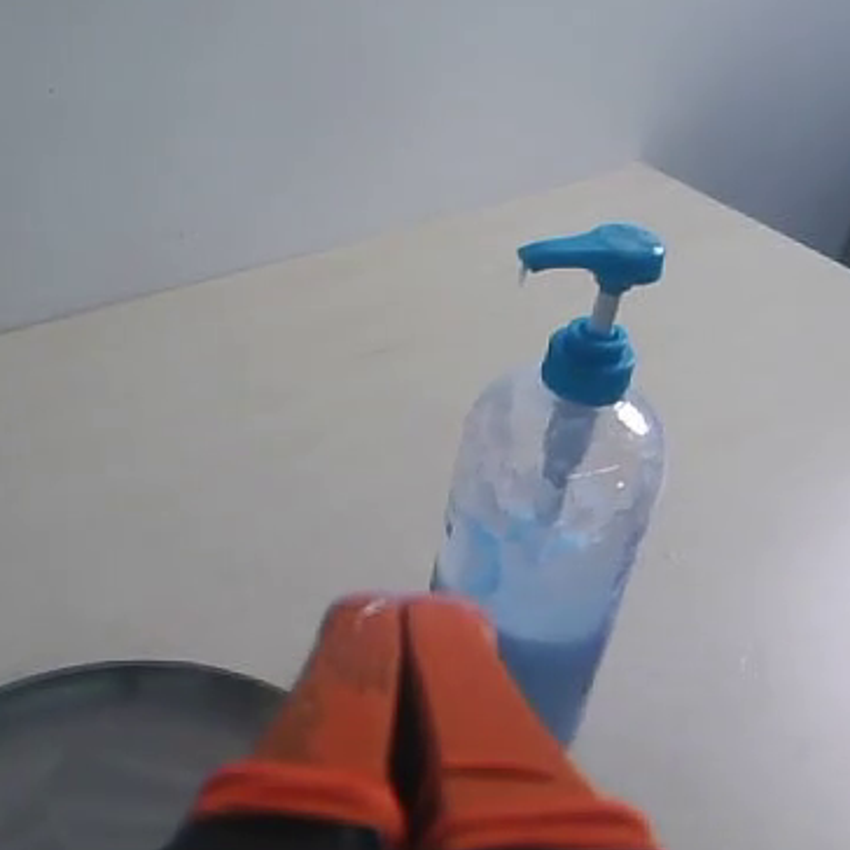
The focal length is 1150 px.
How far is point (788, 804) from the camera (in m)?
0.55
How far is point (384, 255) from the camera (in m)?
0.94
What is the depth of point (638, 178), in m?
1.13
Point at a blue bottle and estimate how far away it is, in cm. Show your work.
Position in the image: (556, 477)
Edge pixels: (462, 441), (654, 501)
Size in pixels = sqrt((654 - 462)**2 + (501 - 441)**2) = 201 px
True size ~ 8.1 cm
Distance = focal length * true size / size in pixels = 1150 * 8.1 / 201 = 46.3 cm
